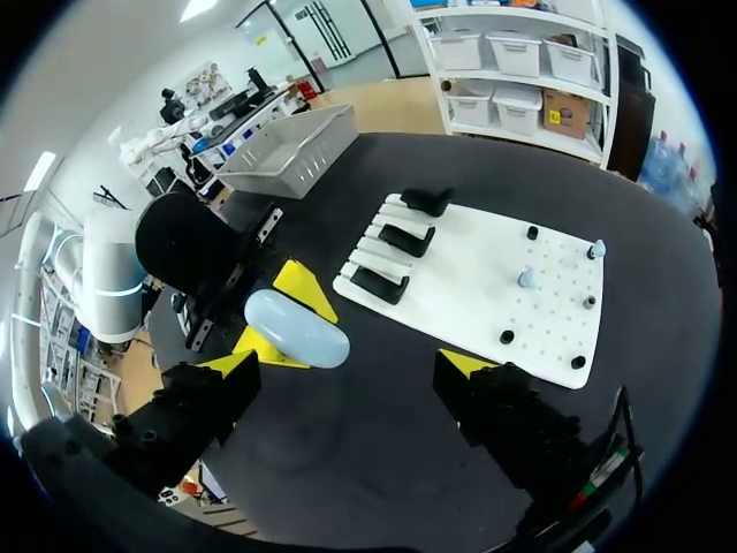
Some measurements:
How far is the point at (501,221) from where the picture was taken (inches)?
9.4 inches
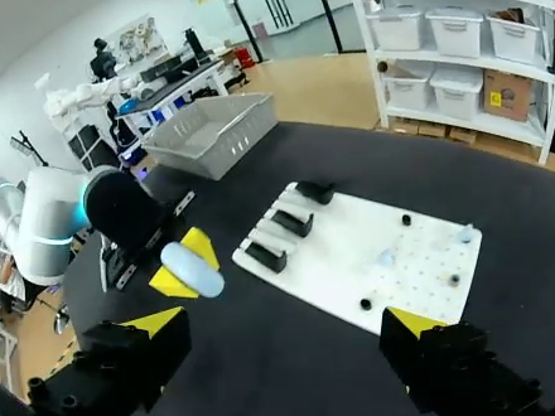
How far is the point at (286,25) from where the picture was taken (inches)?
133.3 inches
